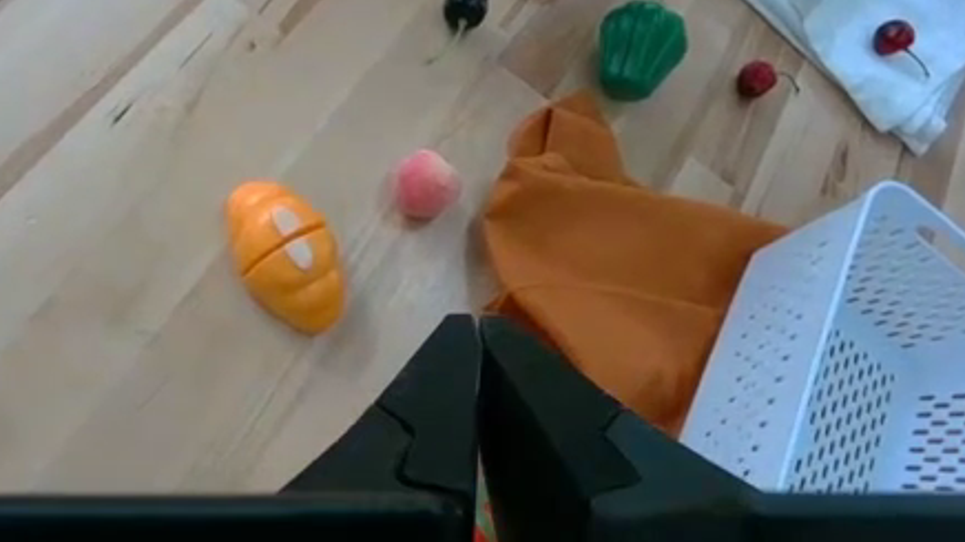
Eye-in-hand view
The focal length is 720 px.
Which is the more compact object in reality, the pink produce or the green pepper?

The pink produce.

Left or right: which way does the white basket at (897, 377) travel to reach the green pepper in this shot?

Left.

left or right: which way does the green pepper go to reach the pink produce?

Left.

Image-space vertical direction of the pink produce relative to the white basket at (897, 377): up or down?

Up.

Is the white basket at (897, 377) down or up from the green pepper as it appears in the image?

Down.

